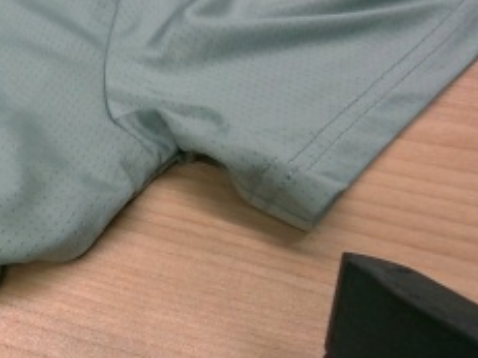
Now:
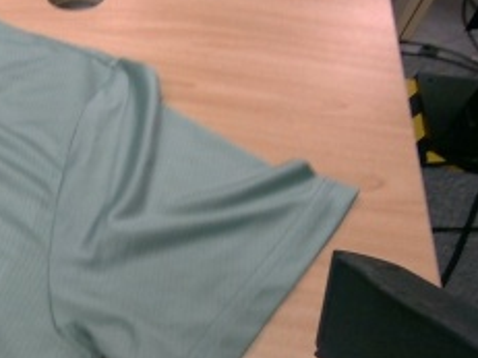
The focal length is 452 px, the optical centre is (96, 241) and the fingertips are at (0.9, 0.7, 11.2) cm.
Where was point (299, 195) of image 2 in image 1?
out of view
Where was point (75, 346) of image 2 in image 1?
[137, 139]
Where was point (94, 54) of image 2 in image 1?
out of view
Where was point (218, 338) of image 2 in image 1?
[332, 146]
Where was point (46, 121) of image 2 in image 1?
out of view
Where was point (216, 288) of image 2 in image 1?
[326, 95]
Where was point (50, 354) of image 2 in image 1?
[104, 148]
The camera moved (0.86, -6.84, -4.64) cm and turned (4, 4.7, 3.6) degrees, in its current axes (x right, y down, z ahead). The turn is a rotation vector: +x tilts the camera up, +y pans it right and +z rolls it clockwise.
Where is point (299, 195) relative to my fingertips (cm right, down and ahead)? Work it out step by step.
Same point in image 1: out of view, so can't triangulate
Depth by eye ≈ 24.6 cm
Right of the camera = (x - centre x) * depth / focal length = (299 - 96) * 24.6 / 452 = 11.0 cm
Down from the camera = (y - centre y) * depth / focal length = (195 - 241) * 24.6 / 452 = -2.5 cm
Offset = (right, down, depth) - fingertips = (11.0, -2.5, 24.6) - (0.9, 0.7, 11.2) = (10.1, -3.2, 13.4) cm
Is that point where the fingertips would close? no
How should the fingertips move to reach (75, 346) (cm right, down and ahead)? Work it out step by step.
Same point in image 1: (137, 139)
Lens distortion: small
Without the rotation = (137, 139) rotated by (-4, -4.7, -3.6) degrees = (94, 171)
Disparity in y = 171 - 346 = -175 px
Pixels from centre = 171 - 241 = -70 px
Depth = (focal length * move down - pixels from centre * move ahead) / disparity = (452 * (-6.84) - (-70) * (-4.64)) / (-175) = (-3091.68 - 324.8) / (-175) = -3416.48 / (-175) = 19.5 cm
Right of the camera = (x - centre x) * depth / focal length = (75 - 96) * 19.5 / 452 = -0.9 cm
Down from the camera = (y - centre y) * depth / focal length = (346 - 241) * 19.5 / 452 = 4.5 cm
Offset = (right, down, depth) - fingertips = (-0.9, 4.5, 19.5) - (0.9, 0.7, 11.2) = (-1.8, 3.8, 8.3) cm
Is that point where the fingertips would close? no
